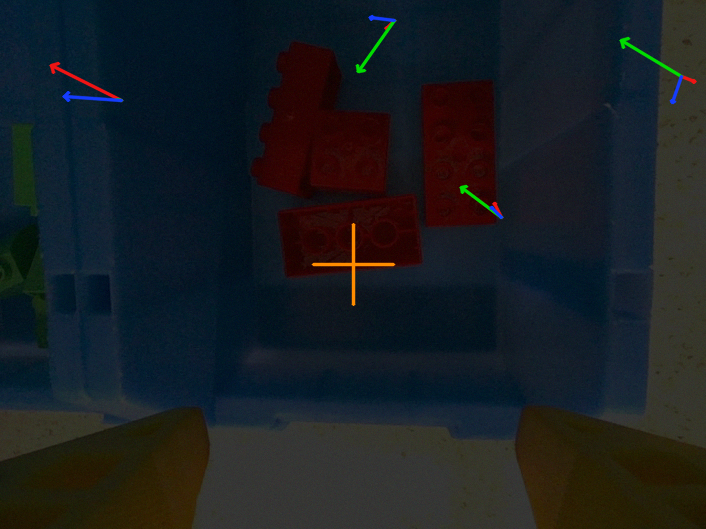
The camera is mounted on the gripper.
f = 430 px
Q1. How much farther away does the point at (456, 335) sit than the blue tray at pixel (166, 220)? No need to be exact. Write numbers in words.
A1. Eight centimetres

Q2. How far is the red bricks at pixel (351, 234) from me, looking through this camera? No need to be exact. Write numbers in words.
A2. Twenty centimetres

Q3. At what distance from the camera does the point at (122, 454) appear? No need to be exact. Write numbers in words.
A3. Seven centimetres

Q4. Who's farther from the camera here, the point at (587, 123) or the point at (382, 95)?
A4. The point at (382, 95)

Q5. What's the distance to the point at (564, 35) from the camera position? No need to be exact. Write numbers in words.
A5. Thirteen centimetres

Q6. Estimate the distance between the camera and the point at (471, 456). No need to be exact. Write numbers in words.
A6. Twenty-three centimetres

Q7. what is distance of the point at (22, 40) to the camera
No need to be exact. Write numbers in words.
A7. Twenty-three centimetres

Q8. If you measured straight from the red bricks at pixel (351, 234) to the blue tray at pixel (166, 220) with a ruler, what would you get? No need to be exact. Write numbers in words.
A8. Nine centimetres

